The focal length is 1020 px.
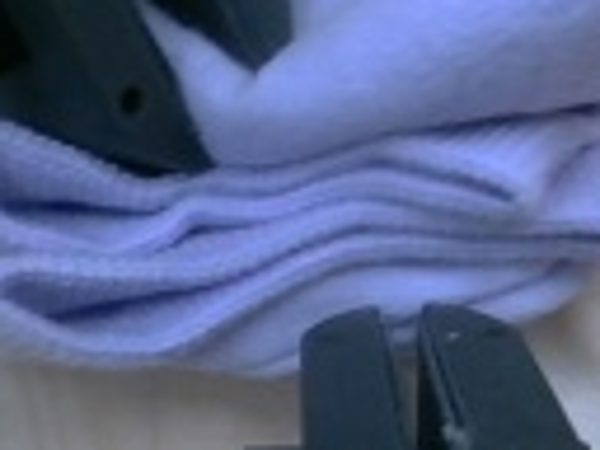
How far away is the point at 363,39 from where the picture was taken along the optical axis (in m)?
0.102

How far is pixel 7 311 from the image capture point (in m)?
0.107

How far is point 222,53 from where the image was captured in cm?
10.9

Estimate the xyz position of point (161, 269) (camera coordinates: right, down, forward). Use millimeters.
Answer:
(-14, 5, 106)

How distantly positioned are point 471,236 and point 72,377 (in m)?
0.054

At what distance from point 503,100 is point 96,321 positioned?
0.048 metres

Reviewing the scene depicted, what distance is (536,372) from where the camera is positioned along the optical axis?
82 millimetres

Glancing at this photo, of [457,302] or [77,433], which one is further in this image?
[77,433]

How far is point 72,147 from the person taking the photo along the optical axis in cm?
10.5

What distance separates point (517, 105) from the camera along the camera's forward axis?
104 millimetres

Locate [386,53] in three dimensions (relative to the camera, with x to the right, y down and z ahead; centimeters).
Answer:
(0.8, -1.6, 10.1)

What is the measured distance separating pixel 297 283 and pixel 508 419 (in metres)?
0.036

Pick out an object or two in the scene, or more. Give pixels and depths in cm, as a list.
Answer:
- sock [471,53]: 9.9 cm

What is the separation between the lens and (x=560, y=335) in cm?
11.9

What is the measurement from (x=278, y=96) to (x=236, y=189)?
0.035 ft

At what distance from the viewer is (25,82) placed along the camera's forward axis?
0.336ft
